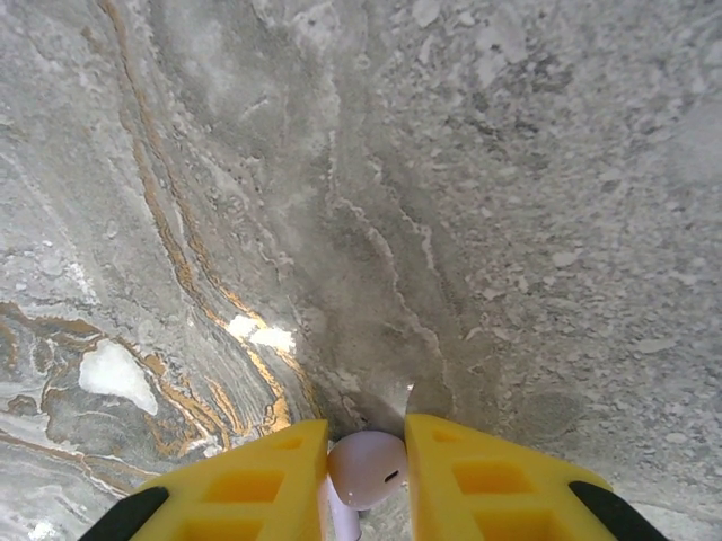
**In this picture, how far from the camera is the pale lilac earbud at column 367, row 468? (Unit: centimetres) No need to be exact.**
9 cm from the camera.

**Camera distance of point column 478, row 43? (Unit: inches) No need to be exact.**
About 3 in.

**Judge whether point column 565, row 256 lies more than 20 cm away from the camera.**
no

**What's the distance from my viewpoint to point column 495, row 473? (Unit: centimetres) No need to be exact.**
7 cm, roughly.

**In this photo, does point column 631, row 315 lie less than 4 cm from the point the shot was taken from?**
no

